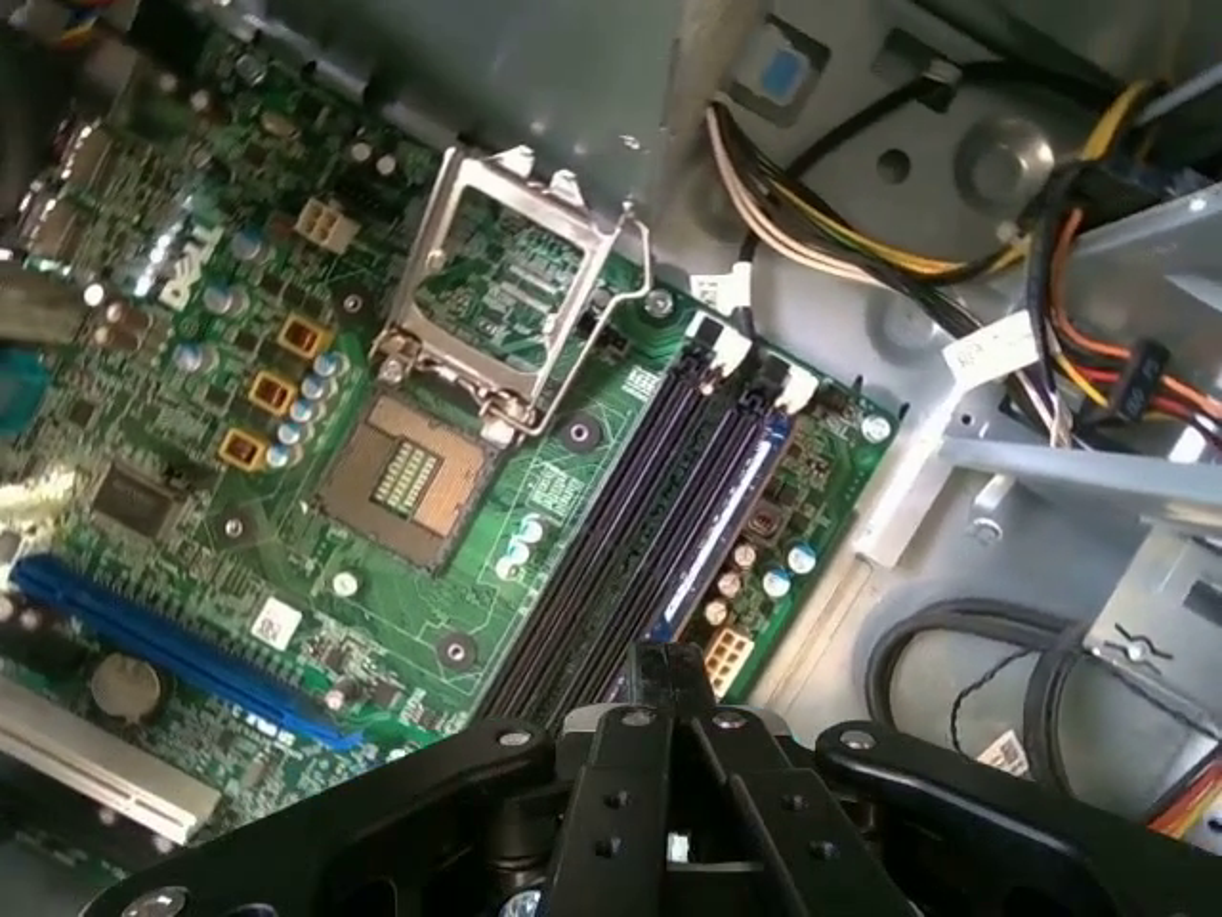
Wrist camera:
the open processor socket, width
Options: 0.013 meters | 0.040 meters | 0.023 meters | 0.007 meters
Answer: 0.040 meters
From where this photo was taken, how far away is the ram?
Options: 0.092 meters | 0.197 meters | 0.043 meters
Answer: 0.197 meters
Not the pixel distance, the real one: how far is the open processor socket seen at (413, 467) from the ram seen at (726, 514)?
Options: 0.091 meters | 0.180 meters
Answer: 0.091 meters
